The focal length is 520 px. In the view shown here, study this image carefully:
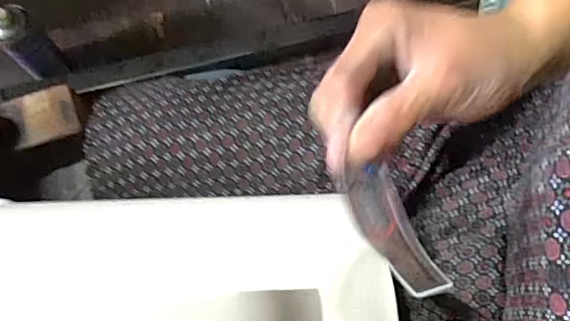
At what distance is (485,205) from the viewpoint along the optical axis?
1.109 feet

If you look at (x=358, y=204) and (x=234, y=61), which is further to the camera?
(x=234, y=61)

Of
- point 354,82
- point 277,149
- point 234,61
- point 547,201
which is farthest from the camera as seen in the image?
point 234,61

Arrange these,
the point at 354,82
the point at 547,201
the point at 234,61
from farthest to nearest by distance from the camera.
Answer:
the point at 234,61
the point at 354,82
the point at 547,201

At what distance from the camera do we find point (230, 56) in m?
0.84

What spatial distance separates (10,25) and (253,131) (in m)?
0.53

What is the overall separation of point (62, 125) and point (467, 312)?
63.9cm

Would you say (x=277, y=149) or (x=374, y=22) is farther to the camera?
(x=277, y=149)

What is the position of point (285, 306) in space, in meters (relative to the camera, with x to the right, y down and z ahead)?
(0.000, 0.079, 0.282)

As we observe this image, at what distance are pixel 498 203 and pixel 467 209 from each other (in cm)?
1.9

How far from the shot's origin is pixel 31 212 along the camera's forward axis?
0.32 m

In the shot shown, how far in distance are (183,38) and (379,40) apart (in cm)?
71.9

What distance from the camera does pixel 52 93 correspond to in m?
0.77

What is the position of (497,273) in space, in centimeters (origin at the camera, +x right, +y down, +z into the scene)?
(12.6, 6.7, 31.1)

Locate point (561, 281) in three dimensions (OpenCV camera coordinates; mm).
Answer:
(112, 49, 212)

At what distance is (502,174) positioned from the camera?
33.8 cm

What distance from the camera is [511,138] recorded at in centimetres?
35.5

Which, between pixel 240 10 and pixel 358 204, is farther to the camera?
pixel 240 10

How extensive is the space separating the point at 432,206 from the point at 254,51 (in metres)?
0.55

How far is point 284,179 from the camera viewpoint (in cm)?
38.0

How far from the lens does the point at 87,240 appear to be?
311 mm

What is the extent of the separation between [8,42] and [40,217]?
0.54 meters

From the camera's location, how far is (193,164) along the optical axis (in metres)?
0.38
